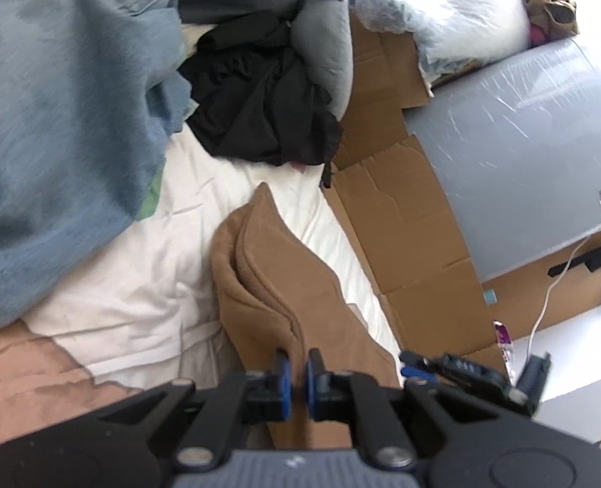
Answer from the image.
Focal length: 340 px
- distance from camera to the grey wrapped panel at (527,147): 59 cm
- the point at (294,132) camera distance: 42 cm
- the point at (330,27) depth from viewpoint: 42 cm
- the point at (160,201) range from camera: 27 cm
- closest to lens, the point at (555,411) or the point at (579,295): the point at (555,411)
